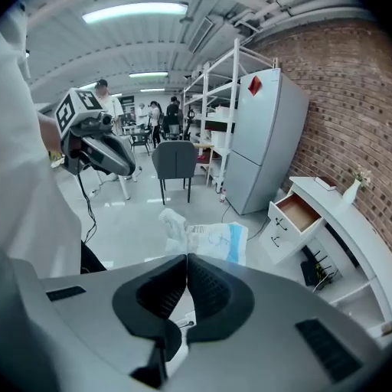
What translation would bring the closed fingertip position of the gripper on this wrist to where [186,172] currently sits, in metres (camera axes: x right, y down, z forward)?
(-0.092, -0.325, 1.223)

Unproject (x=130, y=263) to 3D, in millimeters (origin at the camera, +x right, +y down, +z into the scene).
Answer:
(-630, 671, 939)

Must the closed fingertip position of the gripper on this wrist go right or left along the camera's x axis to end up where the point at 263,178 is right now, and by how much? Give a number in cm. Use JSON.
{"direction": "right", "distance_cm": 80.6}

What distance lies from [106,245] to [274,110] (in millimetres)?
2145

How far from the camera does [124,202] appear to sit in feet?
5.25

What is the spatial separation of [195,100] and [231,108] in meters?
1.71

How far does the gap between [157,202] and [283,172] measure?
5.921ft

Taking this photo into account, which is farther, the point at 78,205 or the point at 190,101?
the point at 190,101

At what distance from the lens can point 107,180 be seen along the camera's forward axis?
2.05 meters

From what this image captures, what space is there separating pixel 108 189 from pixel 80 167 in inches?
83.30

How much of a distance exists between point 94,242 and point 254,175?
1.98 metres

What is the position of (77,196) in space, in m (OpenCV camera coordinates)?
(-2.192, 0.009, 1.545)

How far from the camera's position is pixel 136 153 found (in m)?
3.44

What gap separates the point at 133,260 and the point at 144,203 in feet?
2.77

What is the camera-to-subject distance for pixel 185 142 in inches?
40.96

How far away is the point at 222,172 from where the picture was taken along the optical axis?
1.82 metres

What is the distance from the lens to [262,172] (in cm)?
117.8

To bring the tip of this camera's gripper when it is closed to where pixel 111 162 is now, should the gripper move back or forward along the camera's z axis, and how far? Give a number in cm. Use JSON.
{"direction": "forward", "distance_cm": 7.0}

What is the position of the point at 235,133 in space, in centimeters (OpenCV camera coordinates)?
(52.4, -80.9, 138.5)

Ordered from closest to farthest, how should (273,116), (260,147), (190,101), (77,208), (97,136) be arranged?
(97,136) → (273,116) → (260,147) → (77,208) → (190,101)

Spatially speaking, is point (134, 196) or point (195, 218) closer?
point (195, 218)

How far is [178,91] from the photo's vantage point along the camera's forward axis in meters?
4.78

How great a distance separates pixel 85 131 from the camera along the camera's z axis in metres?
0.15

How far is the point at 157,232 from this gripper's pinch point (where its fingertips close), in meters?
1.30

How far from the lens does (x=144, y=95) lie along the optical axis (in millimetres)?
4386

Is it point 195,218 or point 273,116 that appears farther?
point 195,218

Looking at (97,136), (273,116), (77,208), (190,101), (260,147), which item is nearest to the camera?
(97,136)
